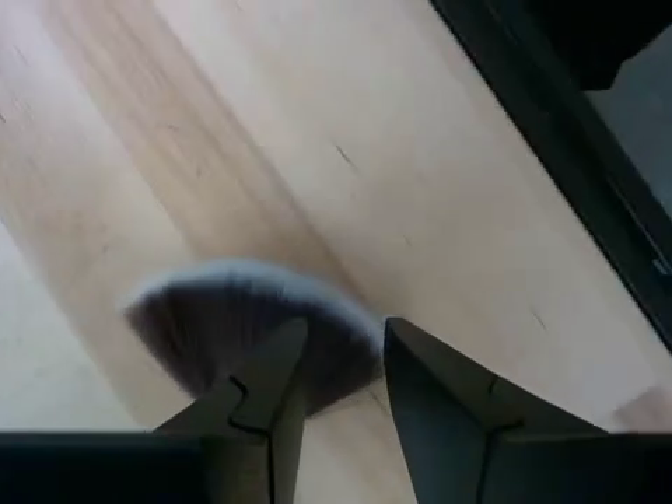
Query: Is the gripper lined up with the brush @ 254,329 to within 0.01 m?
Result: nope
